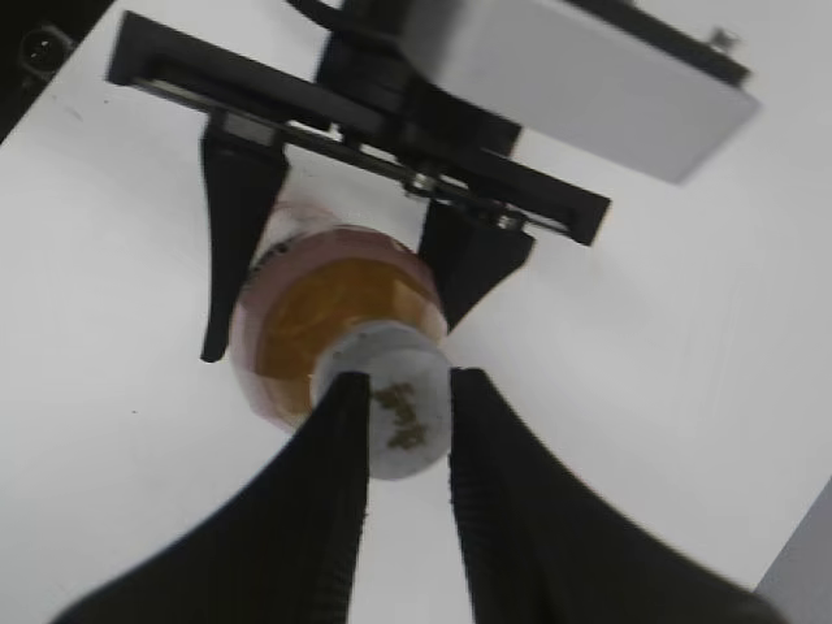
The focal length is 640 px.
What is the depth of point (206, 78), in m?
0.16
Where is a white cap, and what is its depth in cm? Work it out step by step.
Pixel: (408, 369)
Edges: (344, 335), (440, 456)
Apparent size = √((440 − 344)² + (456 − 335)²) = 154 px
Physical size ≈ 3.0 cm
Distance from the camera = focal length × physical size / apparent size = 640 × 3.0 / 154 = 12.5 cm
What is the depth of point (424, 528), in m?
0.38
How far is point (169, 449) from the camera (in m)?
0.33
